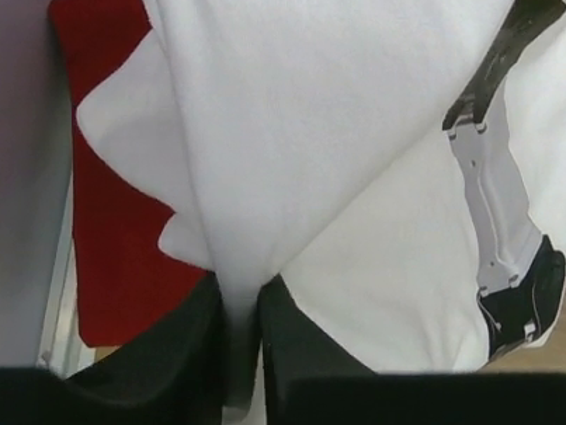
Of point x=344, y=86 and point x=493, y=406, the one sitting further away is point x=344, y=86.
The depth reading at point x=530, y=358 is 33 centimeters.
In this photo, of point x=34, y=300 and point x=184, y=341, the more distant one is point x=34, y=300.
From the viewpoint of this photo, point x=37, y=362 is 8 centimeters away.
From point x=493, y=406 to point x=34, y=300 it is 37 centimeters.
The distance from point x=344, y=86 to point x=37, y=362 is 10 centimeters.
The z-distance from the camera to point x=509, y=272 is 28 centimeters.
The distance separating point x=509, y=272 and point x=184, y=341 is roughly 23 centimeters.
